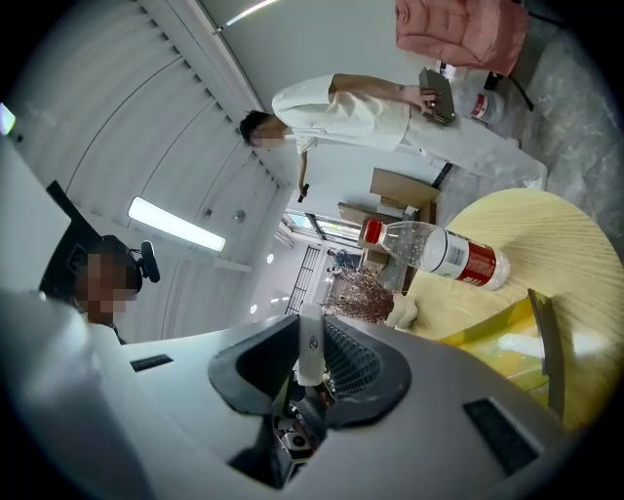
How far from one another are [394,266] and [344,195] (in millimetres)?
1626

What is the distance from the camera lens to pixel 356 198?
2762mm

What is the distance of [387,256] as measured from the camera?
2842 millimetres

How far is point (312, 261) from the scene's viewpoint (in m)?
4.671

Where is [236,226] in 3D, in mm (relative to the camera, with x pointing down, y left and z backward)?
(-321, 1267, -2297)

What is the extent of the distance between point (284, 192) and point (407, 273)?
2.753 metres

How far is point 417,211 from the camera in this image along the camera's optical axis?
2148mm

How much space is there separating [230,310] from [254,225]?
175.0 cm

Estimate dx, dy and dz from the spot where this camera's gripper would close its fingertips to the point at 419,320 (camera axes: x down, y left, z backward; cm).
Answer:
(15.7, -30.6, -22.6)

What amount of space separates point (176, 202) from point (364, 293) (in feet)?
6.651

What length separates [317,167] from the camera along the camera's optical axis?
91.44 inches

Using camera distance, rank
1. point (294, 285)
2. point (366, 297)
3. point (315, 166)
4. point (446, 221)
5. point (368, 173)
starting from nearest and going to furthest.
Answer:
point (366, 297), point (446, 221), point (368, 173), point (315, 166), point (294, 285)

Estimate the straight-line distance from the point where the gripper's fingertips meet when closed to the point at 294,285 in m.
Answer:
4.629

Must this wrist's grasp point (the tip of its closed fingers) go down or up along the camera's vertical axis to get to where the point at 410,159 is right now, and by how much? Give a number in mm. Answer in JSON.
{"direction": "up", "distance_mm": 1132}

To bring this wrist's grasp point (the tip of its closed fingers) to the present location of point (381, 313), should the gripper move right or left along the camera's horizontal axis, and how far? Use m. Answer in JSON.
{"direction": "right", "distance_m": 0.205}

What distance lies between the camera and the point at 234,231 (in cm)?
228.2

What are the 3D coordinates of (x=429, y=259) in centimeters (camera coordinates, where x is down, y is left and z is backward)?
(1.8, -14.8, -15.9)

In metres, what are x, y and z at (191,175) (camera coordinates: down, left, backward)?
(-0.834, 1.439, -1.373)

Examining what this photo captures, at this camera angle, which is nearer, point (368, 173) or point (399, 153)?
point (399, 153)

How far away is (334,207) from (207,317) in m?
3.402

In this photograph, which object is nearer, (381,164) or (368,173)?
(381,164)

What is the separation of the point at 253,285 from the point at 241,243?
0.828 metres

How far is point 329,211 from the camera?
368.7cm

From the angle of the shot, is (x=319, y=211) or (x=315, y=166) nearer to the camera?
(x=315, y=166)

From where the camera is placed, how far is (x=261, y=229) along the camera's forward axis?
2872mm

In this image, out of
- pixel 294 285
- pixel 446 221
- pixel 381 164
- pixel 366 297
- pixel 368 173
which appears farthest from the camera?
pixel 294 285

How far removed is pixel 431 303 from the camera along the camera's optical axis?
1.019 ft
